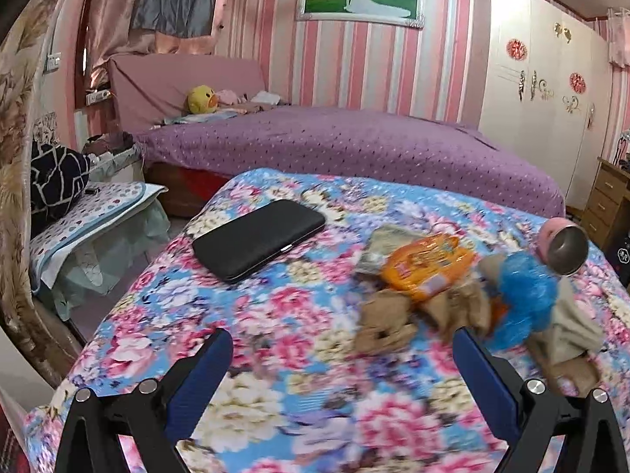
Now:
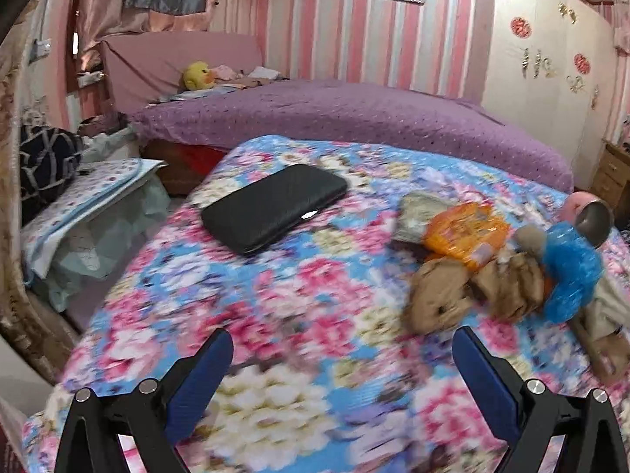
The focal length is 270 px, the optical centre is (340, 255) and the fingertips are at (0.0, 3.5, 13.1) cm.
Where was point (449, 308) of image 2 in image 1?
[392, 333]
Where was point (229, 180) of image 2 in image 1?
[220, 212]
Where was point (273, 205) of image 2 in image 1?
[256, 238]
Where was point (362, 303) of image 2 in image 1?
[321, 326]
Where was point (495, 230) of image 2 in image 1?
[459, 260]
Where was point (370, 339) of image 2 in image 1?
[324, 357]
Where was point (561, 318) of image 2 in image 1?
[507, 344]
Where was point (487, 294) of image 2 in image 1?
[437, 321]
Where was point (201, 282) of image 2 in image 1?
[190, 303]
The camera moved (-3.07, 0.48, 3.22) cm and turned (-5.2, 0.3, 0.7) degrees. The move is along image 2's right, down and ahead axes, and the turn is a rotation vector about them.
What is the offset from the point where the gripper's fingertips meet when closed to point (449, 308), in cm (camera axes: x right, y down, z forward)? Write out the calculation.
In image 1: (392, 333)
Lens distortion: too large to triangulate
Depth by eye: about 15.1 cm
Right of the camera: about 6.5 cm
Down from the camera: about 3.2 cm
From the fingertips = (right, down, depth) - fingertips = (6.5, 3.2, 15.1) - (0.0, 3.5, 13.1) = (6.5, -0.3, 2.0) cm
Between the fingers? no
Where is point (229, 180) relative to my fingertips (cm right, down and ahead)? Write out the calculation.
In image 1: (220, 212)
Lens distortion: small
Corrected for the turn = (220, 212) rotated by (5.2, -0.3, -0.7) degrees = (215, 188)
Parallax in x = 215 - 229 = -14 px
Pixels from centre = 215 - 340 = -125 px
Depth = (focal length * move right - pixels from centre * move ahead) / parallax = (270 * (-3.07) - (-125) * 3.22) / (-14) = (-828.9 - (-402.5)) / (-14) = -426.4 / (-14) = 30.5 cm
Right of the camera: about -13.8 cm
Down from the camera: about -9.3 cm
From the fingertips = (right, down, depth) - fingertips = (-13.8, -9.3, 30.5) - (0.0, 3.5, 13.1) = (-13.8, -12.8, 17.4) cm
Between the fingers? no
